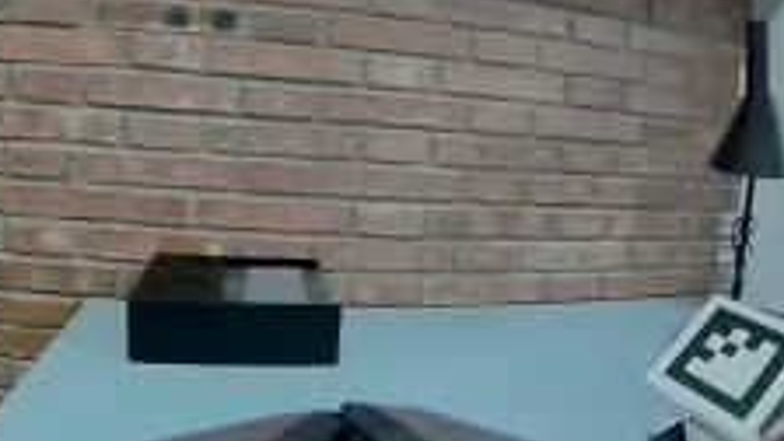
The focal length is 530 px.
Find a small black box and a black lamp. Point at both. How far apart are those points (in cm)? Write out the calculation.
Small black box: at (194, 306), depth ≈ 56.9 cm
Black lamp: at (754, 159), depth ≈ 60.4 cm
Offset across the image ≈ 74.1 cm
Depth offset = 60.4 − 56.9 = 3.5 cm
Total distance = √(offset across the image² + depth offset²) = √(74.1² + 3.5²) = 74.2 cm
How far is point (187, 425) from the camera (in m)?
0.454
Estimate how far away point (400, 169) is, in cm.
81.8
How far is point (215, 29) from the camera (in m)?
0.759
